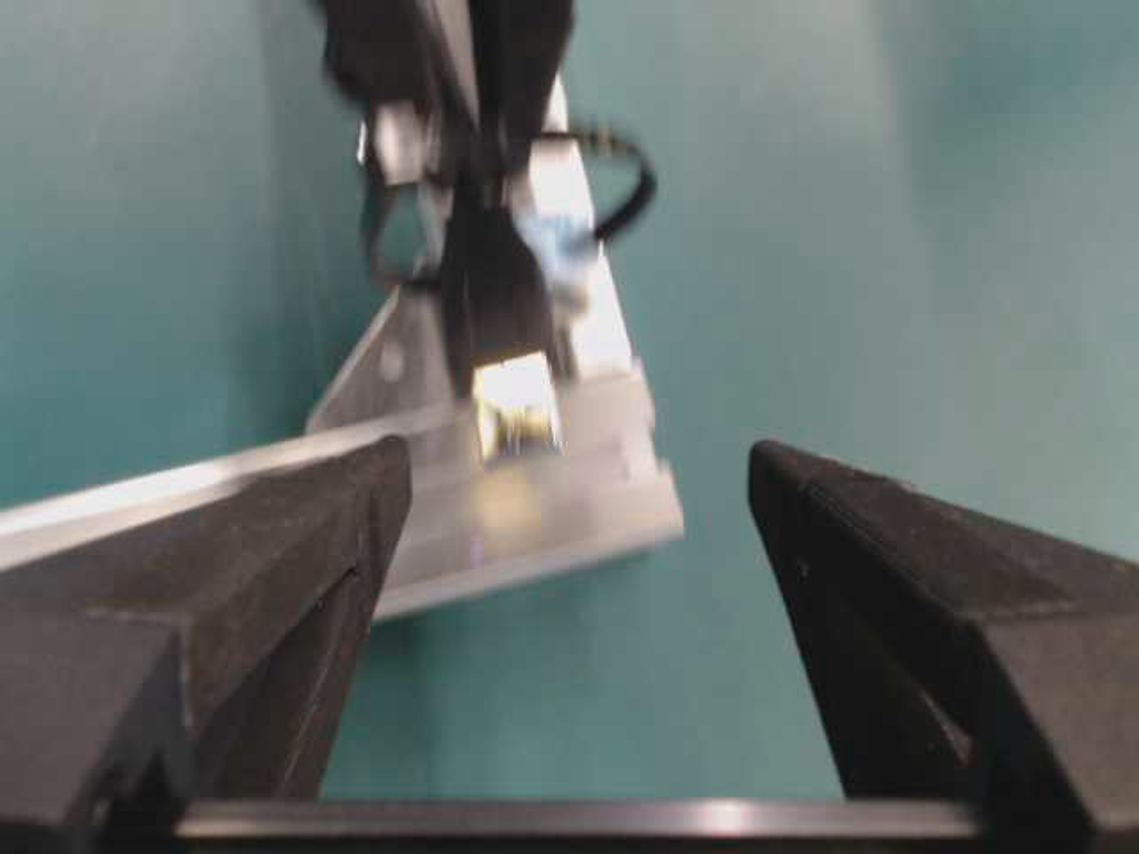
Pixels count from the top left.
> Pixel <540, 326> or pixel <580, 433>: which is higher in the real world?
pixel <540, 326>
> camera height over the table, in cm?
roughly 22.5cm
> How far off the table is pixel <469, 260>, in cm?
roughly 6.4cm
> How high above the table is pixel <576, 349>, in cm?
roughly 2.9cm
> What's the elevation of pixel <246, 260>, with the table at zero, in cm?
roughly 0.0cm
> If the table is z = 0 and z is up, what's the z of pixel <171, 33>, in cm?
roughly 0.0cm
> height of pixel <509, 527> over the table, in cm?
roughly 2.6cm
